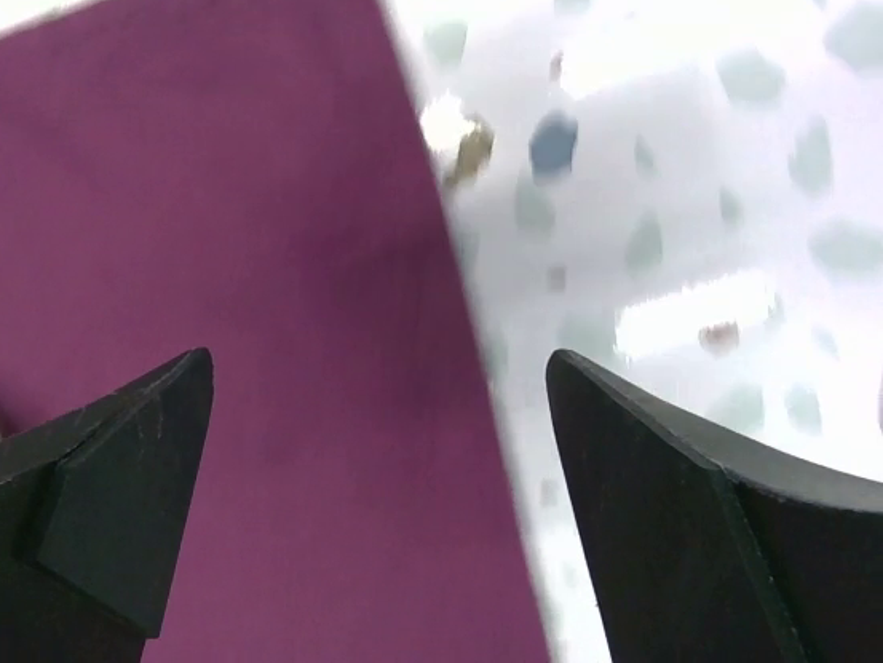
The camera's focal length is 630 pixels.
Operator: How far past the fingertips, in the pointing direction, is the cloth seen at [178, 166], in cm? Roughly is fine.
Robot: 6 centimetres
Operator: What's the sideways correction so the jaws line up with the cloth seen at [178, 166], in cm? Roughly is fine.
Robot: Left 6 centimetres
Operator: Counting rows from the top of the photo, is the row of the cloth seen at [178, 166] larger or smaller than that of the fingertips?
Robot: Smaller
